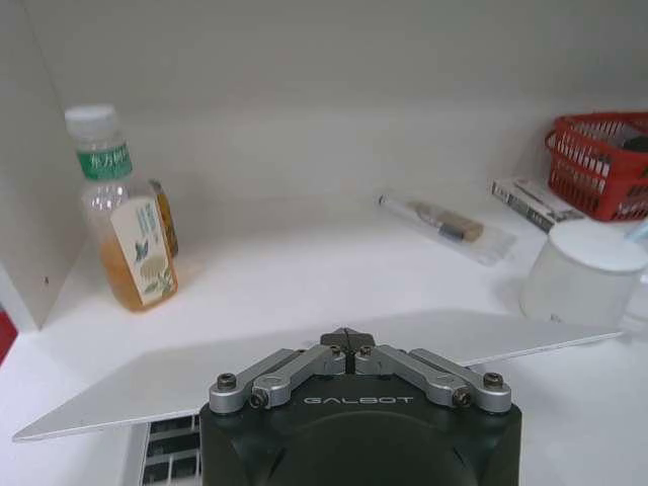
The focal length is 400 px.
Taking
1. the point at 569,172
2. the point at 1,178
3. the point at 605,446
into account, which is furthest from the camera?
the point at 569,172

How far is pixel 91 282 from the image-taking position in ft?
1.37

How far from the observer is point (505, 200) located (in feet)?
1.94

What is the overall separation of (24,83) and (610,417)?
600mm

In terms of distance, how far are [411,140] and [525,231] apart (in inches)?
7.92

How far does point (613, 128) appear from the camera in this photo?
609mm

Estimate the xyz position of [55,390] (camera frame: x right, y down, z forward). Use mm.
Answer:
(-214, 112, 313)

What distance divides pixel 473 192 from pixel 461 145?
0.250ft

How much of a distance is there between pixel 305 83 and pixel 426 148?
203 millimetres

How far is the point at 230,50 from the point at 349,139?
190 mm

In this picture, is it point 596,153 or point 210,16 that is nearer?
point 210,16

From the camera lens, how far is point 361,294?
0.41 m

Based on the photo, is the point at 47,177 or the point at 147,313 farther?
the point at 47,177

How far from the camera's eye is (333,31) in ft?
1.58

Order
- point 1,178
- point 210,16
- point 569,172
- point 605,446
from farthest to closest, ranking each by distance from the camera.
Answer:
1. point 569,172
2. point 210,16
3. point 1,178
4. point 605,446

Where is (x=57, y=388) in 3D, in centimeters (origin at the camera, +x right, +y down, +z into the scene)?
(-21.3, 11.1, 31.5)

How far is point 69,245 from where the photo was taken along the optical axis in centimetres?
43.4

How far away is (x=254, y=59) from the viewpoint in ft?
1.58

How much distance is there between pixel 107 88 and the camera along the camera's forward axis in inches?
18.33

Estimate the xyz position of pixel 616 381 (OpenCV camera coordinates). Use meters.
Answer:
(0.240, 0.110, 0.327)

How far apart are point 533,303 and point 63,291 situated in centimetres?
46.2

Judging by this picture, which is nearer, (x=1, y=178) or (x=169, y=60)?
(x=1, y=178)

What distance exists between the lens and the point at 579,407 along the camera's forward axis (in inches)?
12.09
